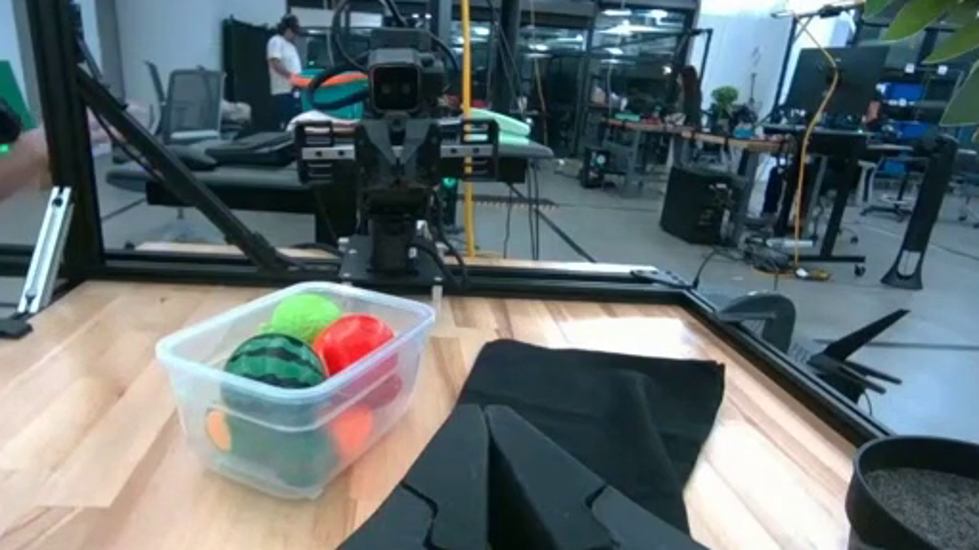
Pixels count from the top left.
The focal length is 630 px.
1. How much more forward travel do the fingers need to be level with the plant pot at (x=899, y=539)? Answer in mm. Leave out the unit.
98
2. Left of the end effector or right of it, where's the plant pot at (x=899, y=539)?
right
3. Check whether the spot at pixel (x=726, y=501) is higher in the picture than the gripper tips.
no
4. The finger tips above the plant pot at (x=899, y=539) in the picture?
yes
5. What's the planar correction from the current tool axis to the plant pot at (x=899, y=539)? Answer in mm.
right by 168, then down by 104
